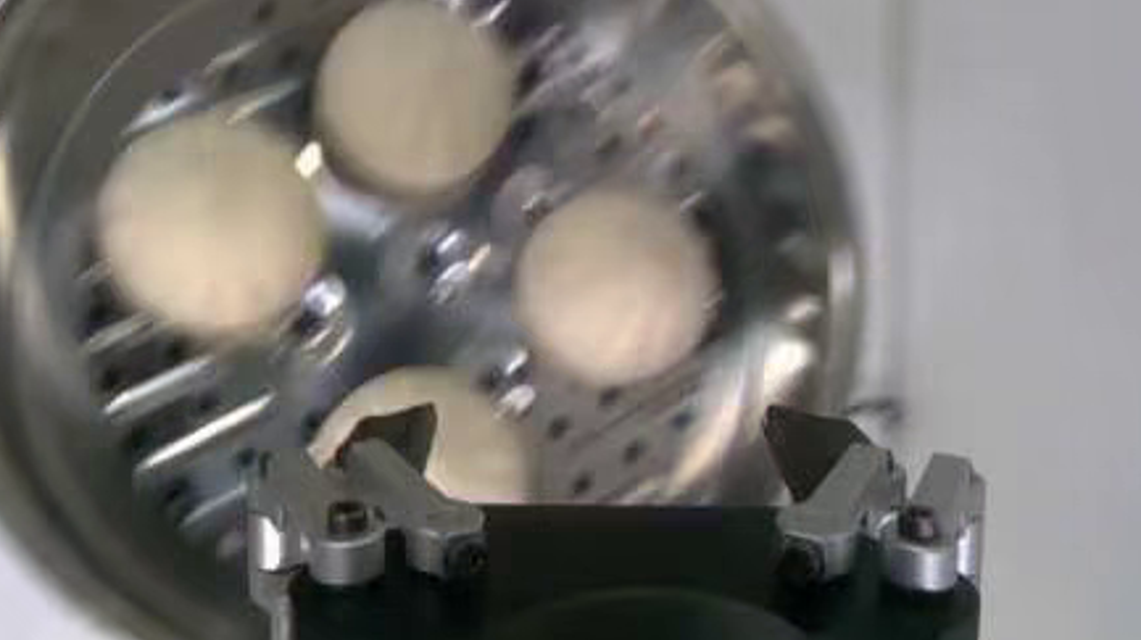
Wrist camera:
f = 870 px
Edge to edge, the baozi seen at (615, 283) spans 75 millimeters.
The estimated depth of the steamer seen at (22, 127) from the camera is 281 millimeters.
